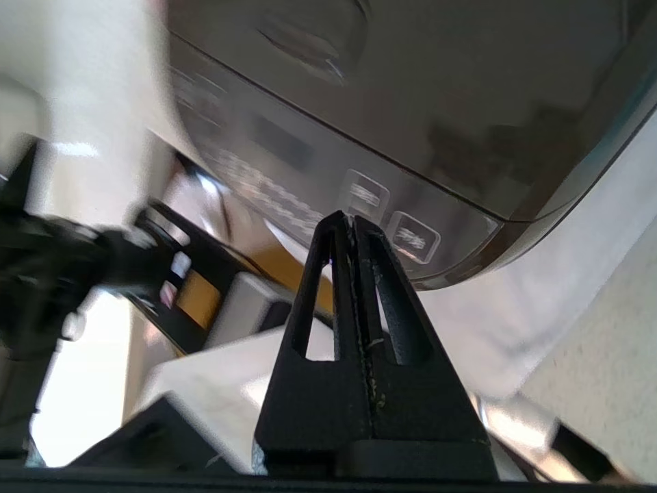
The depth of pixel (138, 321) is 33.8in.
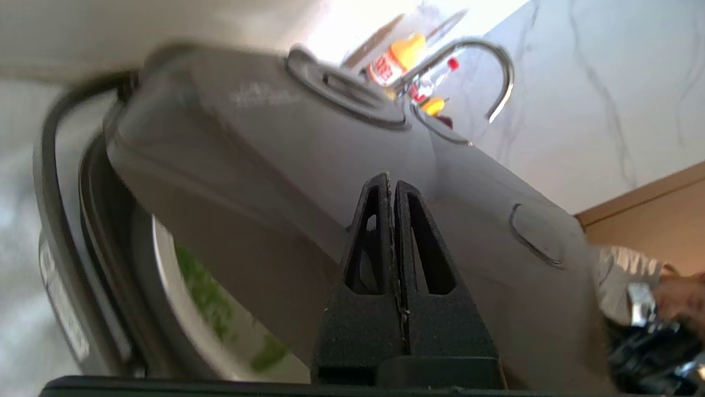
The depth of pixel (478, 68) is 36.9in.
